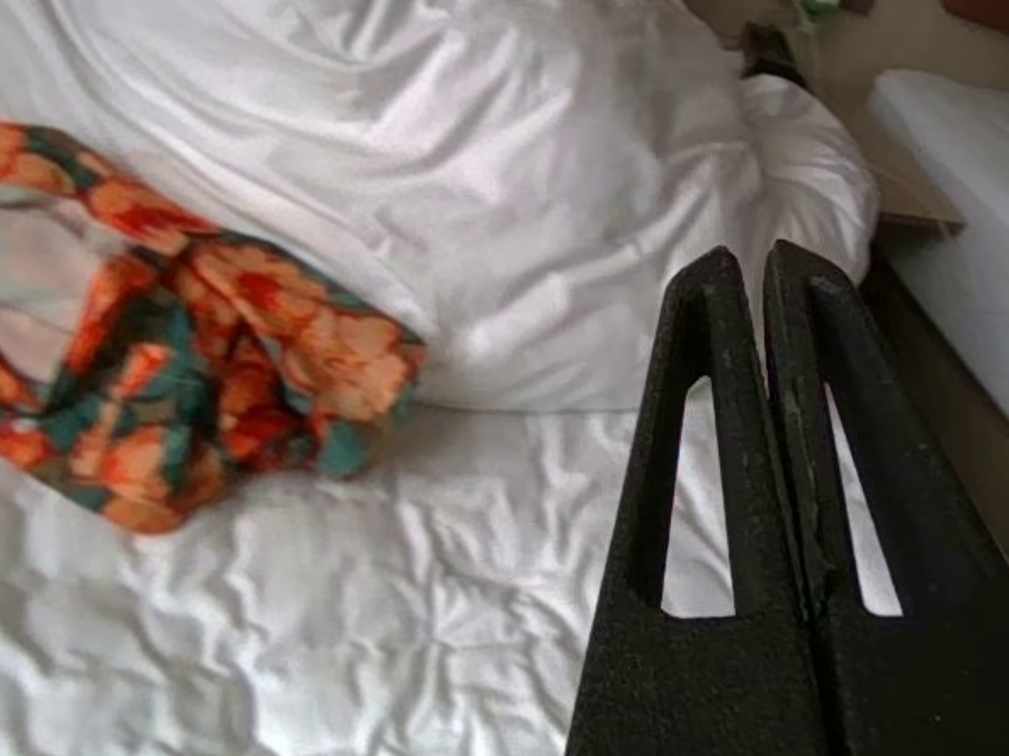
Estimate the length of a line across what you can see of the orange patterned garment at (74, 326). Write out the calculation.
True size ≈ 20.9 cm
Edge pixels: (7, 457), (146, 187)
Apparent size = √((146 − 7)² + (457 − 187)²) = 304 px
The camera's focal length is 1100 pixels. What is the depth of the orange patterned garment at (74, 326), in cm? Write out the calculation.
Depth = focal length × true size / apparent size = 1100 × 20.9 / 304 = 75.6 cm
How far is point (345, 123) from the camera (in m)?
0.830
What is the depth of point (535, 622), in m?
0.787
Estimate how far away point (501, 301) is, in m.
0.878
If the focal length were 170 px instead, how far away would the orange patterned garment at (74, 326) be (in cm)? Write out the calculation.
Depth = focal length × true size / apparent size = 170 × 20.9 / 304 = 11.7 cm
